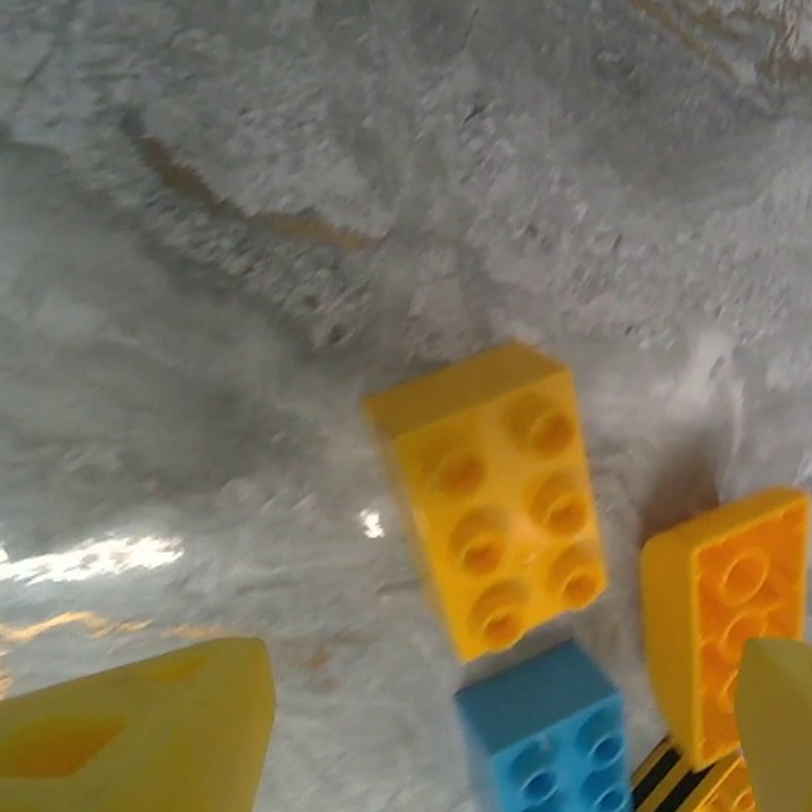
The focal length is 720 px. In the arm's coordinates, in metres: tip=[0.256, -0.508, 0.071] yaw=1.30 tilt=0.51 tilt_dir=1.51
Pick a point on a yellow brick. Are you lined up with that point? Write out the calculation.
Yellow brick: pixel (723, 575)
Where the gripper would land: (405, 552)
Error right in the image ≈ 0.065 m
Error up in the image ≈ -0.018 m
Image right, in the arm's axes = (cos(yaw), sin(yaw)) = (cos(1.30), sin(1.30)) = (0.267, 0.964)
Image up, in the arm's axes = (-sin(yaw), cos(yaw)) = (-0.964, 0.267)
Move = error right * image right + error up * image up = 0.065 * (0.267, 0.964) + (-0.018) * (-0.964, 0.267) = (0.035, 0.058) m
Goal = tip + move = (0.256, -0.508) + (0.035, 0.058) = (0.291, -0.450) m
Distance to move = sqrt(0.035^2 + 0.058^2) = 0.068 m
Lined up (within 0.02 m)? 0.068 >= 0.02, so no
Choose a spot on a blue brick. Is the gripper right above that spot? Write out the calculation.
Blue brick: pixel (544, 721)
Where the gripper would land: (405, 552)
Error right in the image ≈ 0.027 m
Error up in the image ≈ -0.045 m
Image right, in the arm's axes = (cos(yaw), sin(yaw)) = (cos(1.30), sin(1.30)) = (0.267, 0.964)
Image up, in the arm's axes = (-sin(yaw), cos(yaw)) = (-0.964, 0.267)
Move = error right * image right + error up * image up = 0.027 * (0.267, 0.964) + (-0.045) * (-0.964, 0.267) = (0.051, 0.014) m
Goal = tip + move = (0.256, -0.508) + (0.051, 0.014) = (0.307, -0.494) m
Distance to move = sqrt(0.051^2 + 0.014^2) = 0.053 m
Lined up (within 0.02 m)? 0.053 >= 0.02, so no
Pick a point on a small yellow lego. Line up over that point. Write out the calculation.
Small yellow lego: pixel (686, 807)
Where the gripper would land: (405, 552)
Error right in the image ≈ 0.070 m
Error up in the image ≈ -0.093 m
Image right, in the arm's axes = (cos(yaw), sin(yaw)) = (cos(1.30), sin(1.30)) = (0.267, 0.964)
Image up, in the arm's axes = (-sin(yaw), cos(yaw)) = (-0.964, 0.267)
Move = error right * image right + error up * image up = 0.070 * (0.267, 0.964) + (-0.093) * (-0.964, 0.267) = (0.108, 0.043) m
Goal = tip + move = (0.256, -0.508) + (0.108, 0.043) = (0.364, -0.465) m
Distance to move = sqrt(0.108^2 + 0.043^2) = 0.116 m
Lined up to begin with (within 0.02 m)? 0.116 >= 0.02, so no
